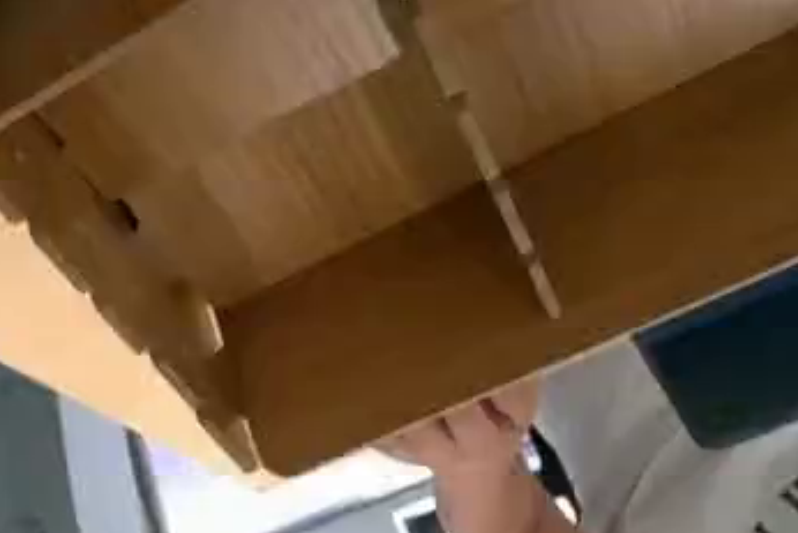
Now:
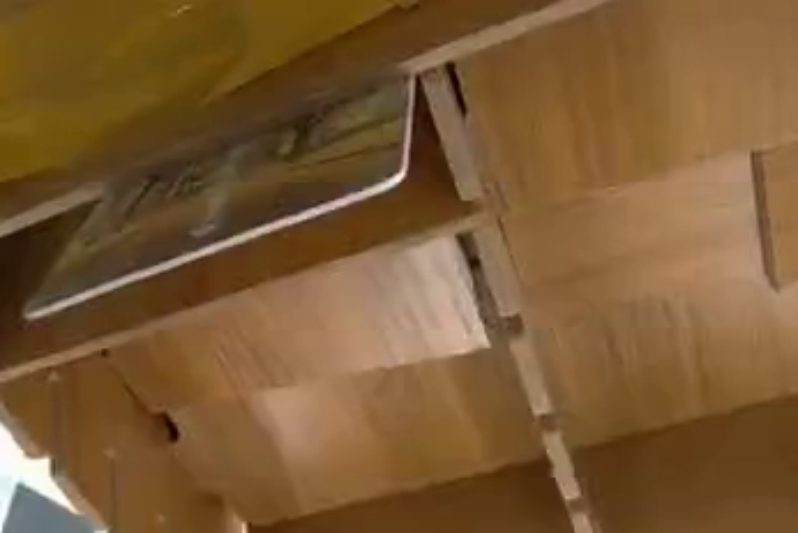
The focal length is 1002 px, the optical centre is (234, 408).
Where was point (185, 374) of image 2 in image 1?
[133, 152]
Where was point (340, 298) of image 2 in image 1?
[262, 33]
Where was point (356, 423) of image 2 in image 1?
[294, 176]
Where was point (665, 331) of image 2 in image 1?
[554, 37]
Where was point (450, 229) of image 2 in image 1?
out of view
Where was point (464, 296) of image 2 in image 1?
out of view
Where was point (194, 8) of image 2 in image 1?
out of view
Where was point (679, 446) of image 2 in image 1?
[584, 151]
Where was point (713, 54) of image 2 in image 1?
out of view
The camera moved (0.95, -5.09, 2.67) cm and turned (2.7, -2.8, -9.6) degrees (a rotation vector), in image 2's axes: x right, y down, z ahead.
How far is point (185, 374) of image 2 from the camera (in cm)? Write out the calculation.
Match in image 1: (133, 152)
Lens distortion: small
Without the rotation = (133, 152) rotated by (-2.7, 2.8, 9.6) degrees = (222, 193)
Shift in y = 193 - 374 = -181 px
Pixels from centre = 193 - 408 = -215 px
Depth = (focal length * move down - pixels from centre * move ahead) / shift = (1002 * (-5.09) - (-215) * 2.67) / (-181) = (-5100.18 - (-574.05)) / (-181) = -4526.13 / (-181) = 25.0 cm
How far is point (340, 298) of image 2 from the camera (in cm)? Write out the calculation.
Match in image 1: (262, 33)
Lens distortion: small
Without the rotation = (262, 33) rotated by (-2.7, 2.8, 9.6) degrees = (368, 98)
Shift in y = 98 - 298 = -200 px
Pixels from centre = 98 - 408 = -310 px
Depth = (focal length * move down - pixels from centre * move ahead) / shift = (1002 * (-5.09) - (-310) * 2.67) / (-200) = (-5100.18 - (-827.7)) / (-200) = -4272.48 / (-200) = 21.4 cm
